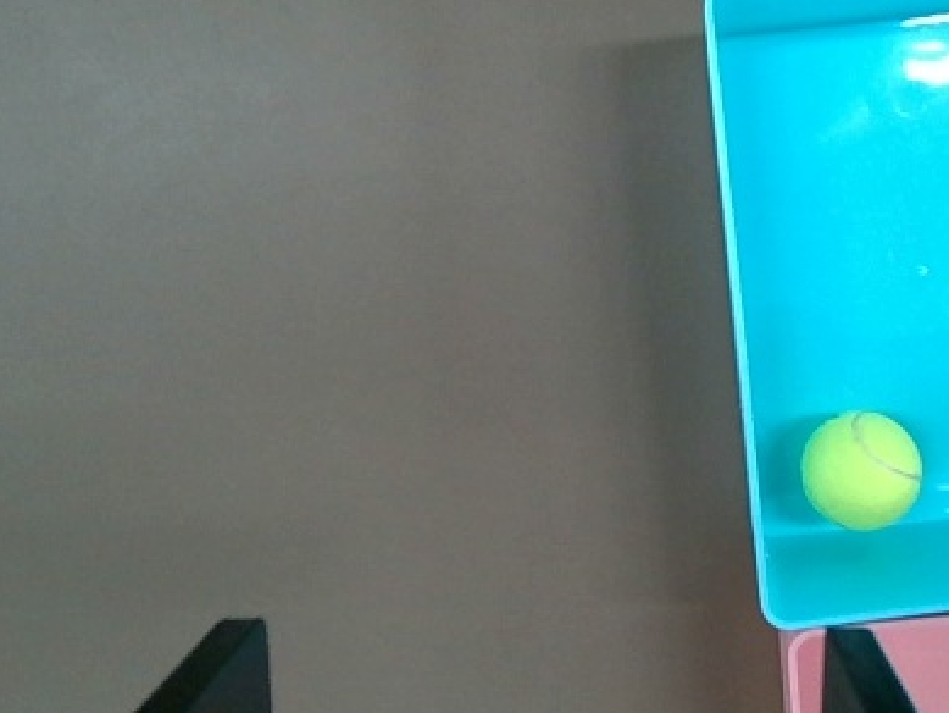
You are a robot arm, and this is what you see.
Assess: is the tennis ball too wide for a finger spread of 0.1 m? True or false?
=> false
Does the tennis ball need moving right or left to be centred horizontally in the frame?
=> left
